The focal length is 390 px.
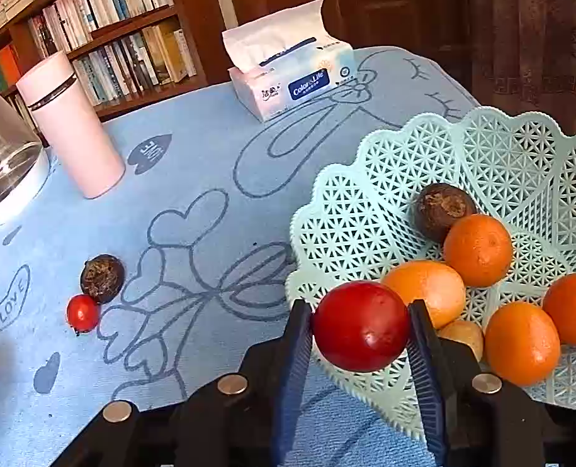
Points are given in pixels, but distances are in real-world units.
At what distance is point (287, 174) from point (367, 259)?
129 mm

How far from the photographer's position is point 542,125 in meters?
0.205

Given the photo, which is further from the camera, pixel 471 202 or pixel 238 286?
pixel 238 286

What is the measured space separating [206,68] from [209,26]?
0.153 metres

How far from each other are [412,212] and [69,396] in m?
0.272

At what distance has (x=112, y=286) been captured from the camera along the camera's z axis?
27.6 cm

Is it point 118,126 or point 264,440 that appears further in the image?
point 118,126

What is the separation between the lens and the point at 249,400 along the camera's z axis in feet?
0.253

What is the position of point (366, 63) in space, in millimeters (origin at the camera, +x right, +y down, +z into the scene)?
(91, -211, 437)

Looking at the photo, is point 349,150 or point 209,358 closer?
point 209,358

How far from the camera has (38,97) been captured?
12.35 inches

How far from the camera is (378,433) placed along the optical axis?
0.536ft

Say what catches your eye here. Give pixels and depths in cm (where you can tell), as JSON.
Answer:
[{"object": "small kiwi", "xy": [464, 336]}, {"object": "red tomato", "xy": [362, 335], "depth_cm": 10.4}, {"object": "dark passion fruit", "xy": [444, 210], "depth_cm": 21.3}]

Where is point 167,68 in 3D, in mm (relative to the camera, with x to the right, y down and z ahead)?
(-426, -544, 1184)

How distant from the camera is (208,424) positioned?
0.222 feet

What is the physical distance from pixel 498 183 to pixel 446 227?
6.1 cm

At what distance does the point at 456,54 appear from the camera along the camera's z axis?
1084 millimetres

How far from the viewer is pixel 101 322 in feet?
0.877
